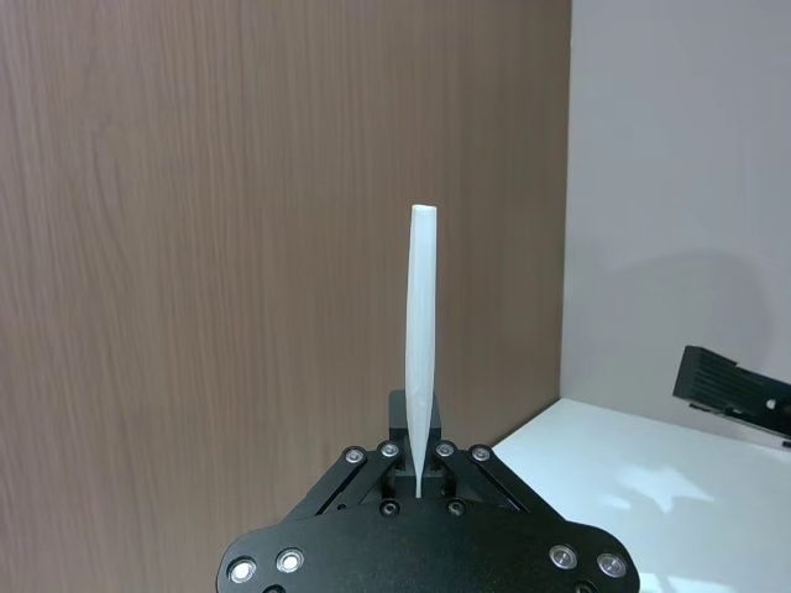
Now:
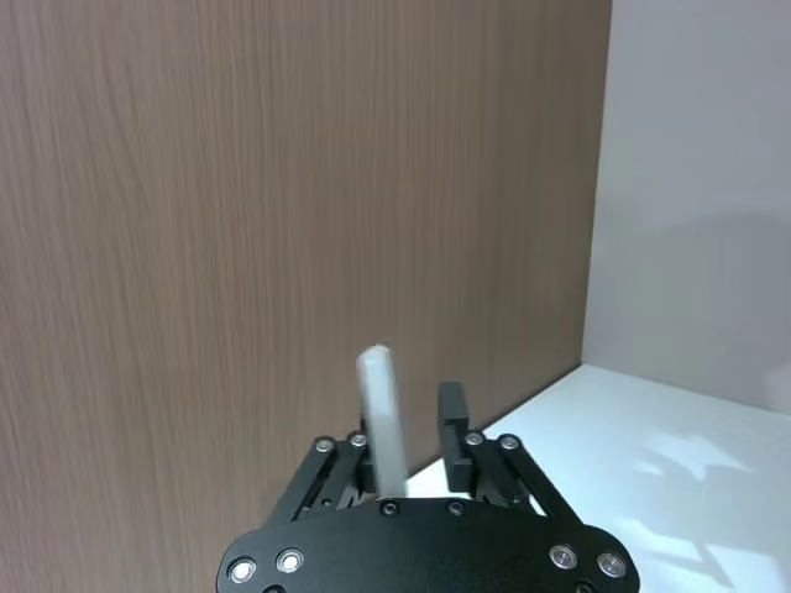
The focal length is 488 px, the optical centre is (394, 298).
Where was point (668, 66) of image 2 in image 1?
[624, 117]
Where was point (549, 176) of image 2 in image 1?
[517, 222]
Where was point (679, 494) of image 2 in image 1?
[646, 526]
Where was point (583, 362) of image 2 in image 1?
[562, 396]
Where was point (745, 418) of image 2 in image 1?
[715, 447]
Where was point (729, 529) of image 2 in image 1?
[692, 560]
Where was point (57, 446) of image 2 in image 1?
[49, 505]
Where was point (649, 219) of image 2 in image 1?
[616, 258]
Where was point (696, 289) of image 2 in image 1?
[663, 324]
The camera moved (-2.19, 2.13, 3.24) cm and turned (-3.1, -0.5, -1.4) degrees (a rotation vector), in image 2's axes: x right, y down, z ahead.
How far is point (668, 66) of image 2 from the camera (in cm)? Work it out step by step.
In image 1: (624, 117)
Lens distortion: small
Corrected for the turn = (624, 117) rotated by (3.1, 0.5, 1.4) degrees = (639, 91)
Shift in x = 639 − 668 = -29 px
Pixels from centre = 639 − 394 = 245 px
Depth = (focal length × move right − pixels from centre × move ahead) ÷ shift = (488 × (-2.19) − 245 × 3.24) ÷ (-29) = (-1068.72 − 793.8) ÷ (-29) = -1862.52 ÷ (-29) = 64.2 cm
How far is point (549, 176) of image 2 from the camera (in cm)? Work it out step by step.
In image 1: (517, 222)
Lens distortion: small
Corrected for the turn = (517, 222) rotated by (3.1, 0.5, 1.4) degrees = (525, 198)
Shift in x = 525 − 549 = -24 px
Pixels from centre = 525 − 394 = 131 px
Depth = (focal length × move right − pixels from centre × move ahead) ÷ shift = (488 × (-2.19) − 131 × 3.24) ÷ (-24) = (-1068.72 − 424.44) ÷ (-24) = -1493.16 ÷ (-24) = 62.2 cm
